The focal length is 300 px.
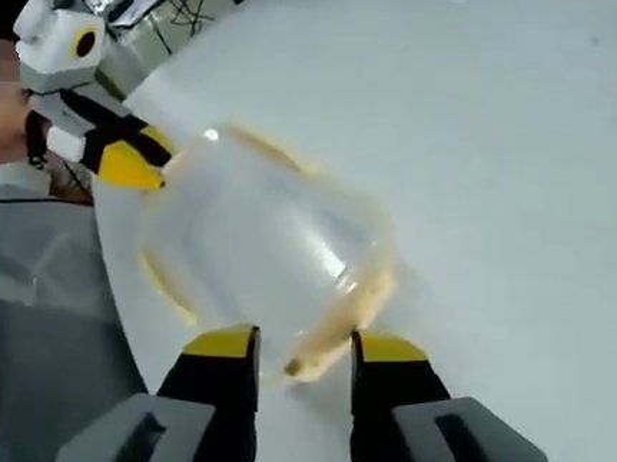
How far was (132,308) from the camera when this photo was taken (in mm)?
269

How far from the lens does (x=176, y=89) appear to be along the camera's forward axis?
44.3 centimetres

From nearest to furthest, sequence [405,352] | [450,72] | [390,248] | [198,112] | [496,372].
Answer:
[405,352] < [496,372] < [390,248] < [450,72] < [198,112]

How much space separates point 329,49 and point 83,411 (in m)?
0.484

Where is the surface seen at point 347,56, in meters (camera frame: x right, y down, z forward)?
(0.048, -0.204, 0.313)

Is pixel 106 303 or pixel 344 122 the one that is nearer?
pixel 344 122

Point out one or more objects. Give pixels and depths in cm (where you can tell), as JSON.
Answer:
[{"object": "container", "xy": [265, 236]}, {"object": "yellow latch", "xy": [318, 351]}, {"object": "round white table", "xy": [544, 107], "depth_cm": 19.4}]

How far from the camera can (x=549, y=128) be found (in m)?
0.186

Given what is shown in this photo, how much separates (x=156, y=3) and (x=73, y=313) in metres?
0.608

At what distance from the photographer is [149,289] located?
27.0cm

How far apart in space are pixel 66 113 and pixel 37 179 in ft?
1.940

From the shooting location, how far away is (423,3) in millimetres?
316

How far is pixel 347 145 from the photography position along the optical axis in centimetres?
25.6

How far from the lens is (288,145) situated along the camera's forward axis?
282mm

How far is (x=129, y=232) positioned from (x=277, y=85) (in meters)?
0.255

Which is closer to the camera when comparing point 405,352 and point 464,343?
point 405,352

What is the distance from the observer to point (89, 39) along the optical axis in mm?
159

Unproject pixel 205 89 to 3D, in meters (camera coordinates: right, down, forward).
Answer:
(-0.155, -0.211, 0.400)
